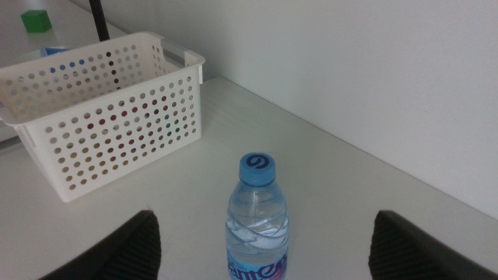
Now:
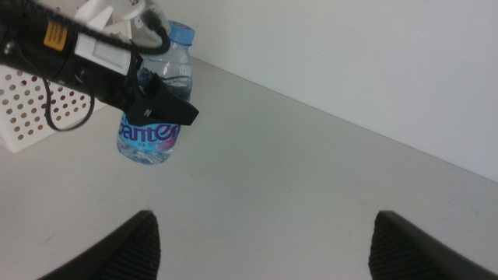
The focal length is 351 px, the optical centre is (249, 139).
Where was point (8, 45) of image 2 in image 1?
moved
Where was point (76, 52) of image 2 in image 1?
moved
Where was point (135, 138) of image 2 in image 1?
moved
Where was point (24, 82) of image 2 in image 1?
[79, 130]
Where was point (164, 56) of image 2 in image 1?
moved
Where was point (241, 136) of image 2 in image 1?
[319, 213]
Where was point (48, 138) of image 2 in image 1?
[104, 188]
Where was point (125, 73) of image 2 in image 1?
moved
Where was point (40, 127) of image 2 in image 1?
[95, 176]
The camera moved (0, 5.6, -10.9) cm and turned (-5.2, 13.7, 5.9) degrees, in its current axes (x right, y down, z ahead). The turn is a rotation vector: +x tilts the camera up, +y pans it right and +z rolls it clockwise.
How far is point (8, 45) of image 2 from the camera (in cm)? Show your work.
Same point in image 1: it moved, so can't triangulate
Depth by eye: about 27.0 cm
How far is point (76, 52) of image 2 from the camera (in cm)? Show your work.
Same point in image 1: it moved, so can't triangulate
Depth by eye: about 29.9 cm
